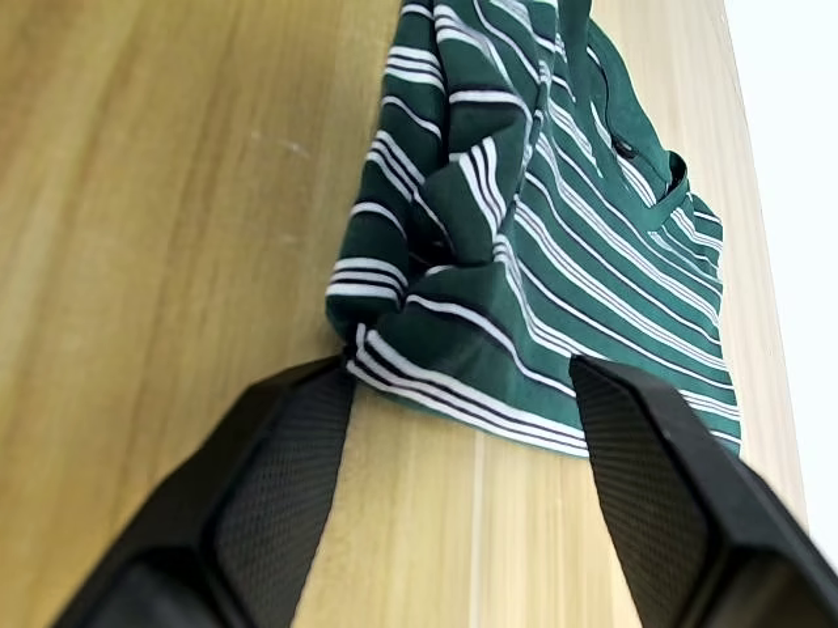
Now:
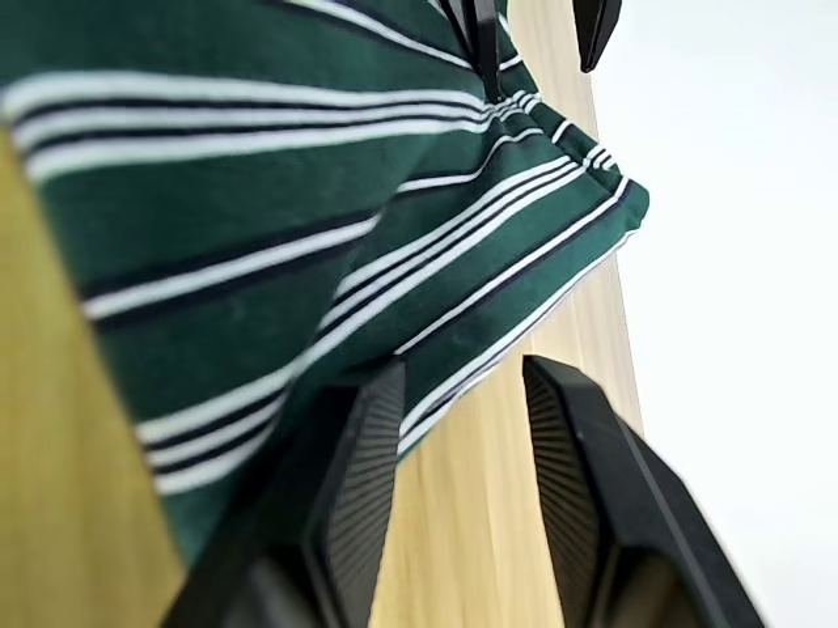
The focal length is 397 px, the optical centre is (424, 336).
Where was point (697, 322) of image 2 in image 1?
out of view
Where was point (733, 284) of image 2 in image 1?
out of view
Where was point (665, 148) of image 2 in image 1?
out of view
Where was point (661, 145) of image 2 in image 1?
out of view
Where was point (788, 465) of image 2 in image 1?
out of view
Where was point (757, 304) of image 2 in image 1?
out of view
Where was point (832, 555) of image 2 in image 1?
out of view
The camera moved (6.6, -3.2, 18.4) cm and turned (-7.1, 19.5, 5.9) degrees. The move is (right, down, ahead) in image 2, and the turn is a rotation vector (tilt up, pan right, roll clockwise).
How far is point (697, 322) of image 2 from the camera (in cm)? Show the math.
In image 1: out of view, so can't triangulate
Estimated depth ≈ 53.5 cm
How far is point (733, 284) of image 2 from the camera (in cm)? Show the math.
In image 1: out of view, so can't triangulate
Estimated depth ≈ 51.3 cm
